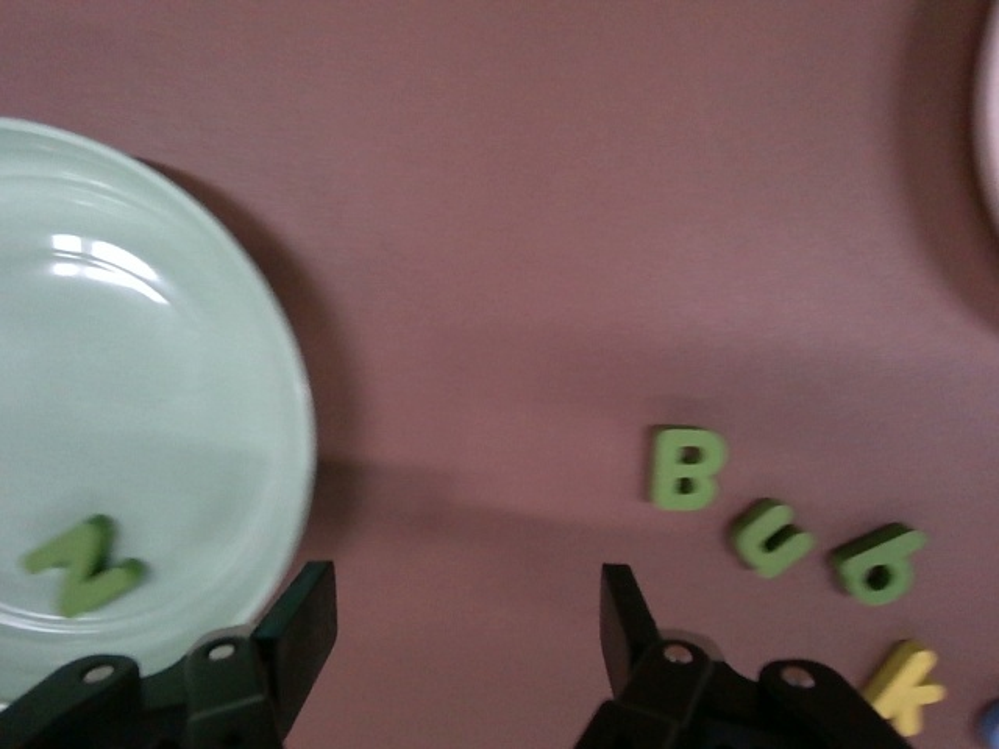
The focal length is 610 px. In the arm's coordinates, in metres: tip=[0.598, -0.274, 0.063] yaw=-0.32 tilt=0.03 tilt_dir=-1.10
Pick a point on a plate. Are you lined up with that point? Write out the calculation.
Plate: pixel (158, 404)
Where the gripper would land: (473, 523)
Offset right in the picture ≈ -0.113 m
Offset up in the picture ≈ 0.049 m
Picture right, in the arm's axes = (cos(yaw), sin(yaw)) = (cos(-0.32), sin(-0.32)) = (0.949, -0.315)
Picture up, in the arm's axes = (-sin(yaw), cos(yaw)) = (0.315, 0.949)
Move = offset right × picture right + offset up × picture up = -0.113 × (0.949, -0.315) + 0.049 × (0.315, 0.949) = (-0.092, 0.082) m
Target = tip + move = (0.598, -0.274) + (-0.092, 0.082) = (0.506, -0.192) m
Length of the move = √((-0.092)² + 0.082²) = 0.123 m
Lined up (within 0.02 m)? 0.123 ≥ 0.02, so no
